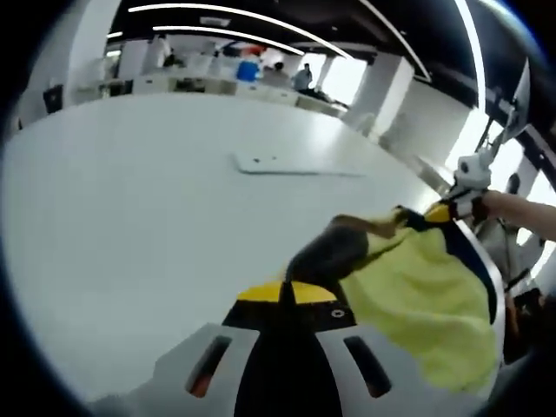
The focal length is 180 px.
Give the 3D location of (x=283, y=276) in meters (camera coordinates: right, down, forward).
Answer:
(-0.001, 0.055, 0.133)

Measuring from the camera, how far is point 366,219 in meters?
0.198

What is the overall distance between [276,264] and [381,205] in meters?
0.225

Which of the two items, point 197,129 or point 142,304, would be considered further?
point 197,129

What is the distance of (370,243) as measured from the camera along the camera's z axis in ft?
0.532

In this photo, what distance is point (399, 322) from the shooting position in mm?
101

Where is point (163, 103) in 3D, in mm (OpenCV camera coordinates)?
(-347, -288, 384)

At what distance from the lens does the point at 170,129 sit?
0.269 m

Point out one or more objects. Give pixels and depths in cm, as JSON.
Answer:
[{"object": "white worktop", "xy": [130, 226], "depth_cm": 11.4}]

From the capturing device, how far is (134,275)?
3.48 inches

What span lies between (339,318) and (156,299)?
0.355ft

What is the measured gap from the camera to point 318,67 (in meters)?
4.612

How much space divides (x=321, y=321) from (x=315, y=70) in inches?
251.77

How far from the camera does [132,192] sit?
0.140 m

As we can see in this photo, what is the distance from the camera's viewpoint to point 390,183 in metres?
0.388

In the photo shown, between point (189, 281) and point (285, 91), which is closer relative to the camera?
point (189, 281)

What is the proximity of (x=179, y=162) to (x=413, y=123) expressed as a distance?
484.7 centimetres

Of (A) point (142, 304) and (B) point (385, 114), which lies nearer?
(A) point (142, 304)
